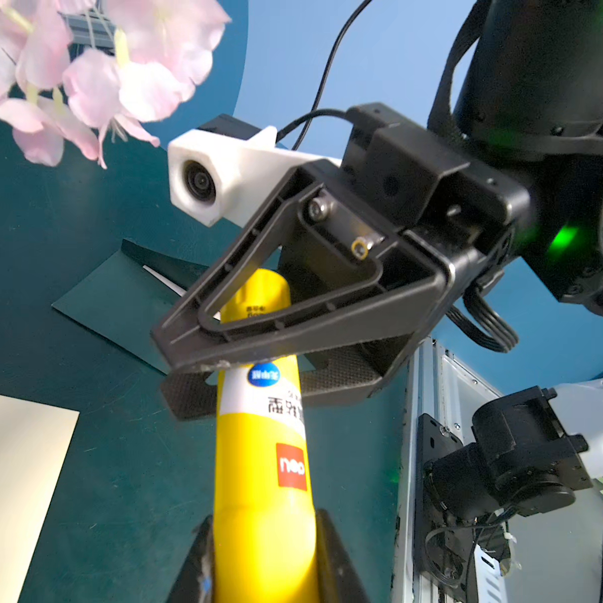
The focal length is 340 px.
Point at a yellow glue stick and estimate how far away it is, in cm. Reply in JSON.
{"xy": [265, 520], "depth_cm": 7.8}
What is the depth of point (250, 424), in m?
0.092
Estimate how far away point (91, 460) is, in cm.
23.6
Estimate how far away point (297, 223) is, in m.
0.125
